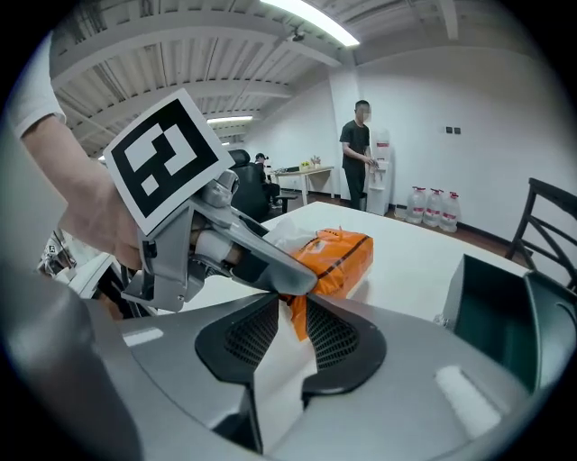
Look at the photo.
Of the surface at column 414, row 185 and the pack seen at column 338, row 252, the one sitting further away is the surface at column 414, row 185.
Measured in 3D, the distance from the surface at column 312, row 184 to the pack seen at column 338, row 252 is 11.3 ft.
Depth-wise, of the surface at column 343, row 173 and the surface at column 292, row 181, the nearer is the surface at column 343, row 173.
Of the surface at column 315, row 162 and the surface at column 199, row 280, the one nearer the lens is the surface at column 199, row 280.
The estimated depth of the surface at column 312, row 184 from the camera is 11.0 ft.
Between the surface at column 293, row 215 and the surface at column 315, row 162, the distance is 8.6 ft.
Along the camera's viewing axis, the surface at column 293, row 215 is 1.6 ft out.
